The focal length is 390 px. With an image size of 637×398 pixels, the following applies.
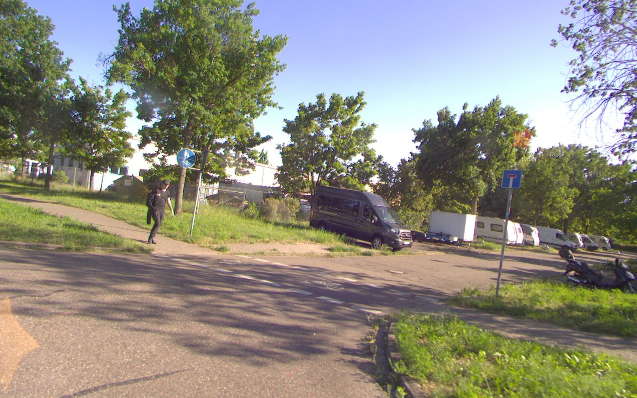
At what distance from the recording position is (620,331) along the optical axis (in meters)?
6.56

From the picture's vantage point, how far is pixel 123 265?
7726 mm

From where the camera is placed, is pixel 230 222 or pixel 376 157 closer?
pixel 230 222

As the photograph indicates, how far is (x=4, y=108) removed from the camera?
1375 cm

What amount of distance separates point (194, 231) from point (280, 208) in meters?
10.5

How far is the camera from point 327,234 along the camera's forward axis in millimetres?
18469

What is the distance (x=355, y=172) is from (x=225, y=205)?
9745 millimetres

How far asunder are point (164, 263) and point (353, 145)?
18264mm

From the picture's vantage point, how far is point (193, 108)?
15500mm

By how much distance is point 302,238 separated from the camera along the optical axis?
56.5ft

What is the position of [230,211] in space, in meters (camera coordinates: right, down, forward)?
(-5.16, 0.72, 22.83)

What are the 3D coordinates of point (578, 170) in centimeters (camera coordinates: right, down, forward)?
(3552, -376, 5283)

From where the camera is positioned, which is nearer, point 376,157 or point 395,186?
point 376,157

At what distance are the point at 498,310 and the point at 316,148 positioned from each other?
20.9 m

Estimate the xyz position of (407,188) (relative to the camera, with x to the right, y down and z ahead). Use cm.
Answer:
(848, -93, 3690)

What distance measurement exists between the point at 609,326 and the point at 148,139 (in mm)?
23596

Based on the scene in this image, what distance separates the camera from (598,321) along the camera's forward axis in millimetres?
6909

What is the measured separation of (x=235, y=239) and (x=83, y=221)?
16.2 ft

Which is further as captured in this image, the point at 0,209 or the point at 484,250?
the point at 484,250

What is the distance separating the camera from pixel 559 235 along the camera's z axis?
1911 inches

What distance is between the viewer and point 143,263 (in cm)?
833

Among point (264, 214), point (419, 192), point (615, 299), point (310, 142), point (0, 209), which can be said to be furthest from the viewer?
point (419, 192)

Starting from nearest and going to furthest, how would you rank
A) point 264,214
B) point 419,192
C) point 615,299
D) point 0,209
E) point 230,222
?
point 615,299
point 0,209
point 230,222
point 264,214
point 419,192
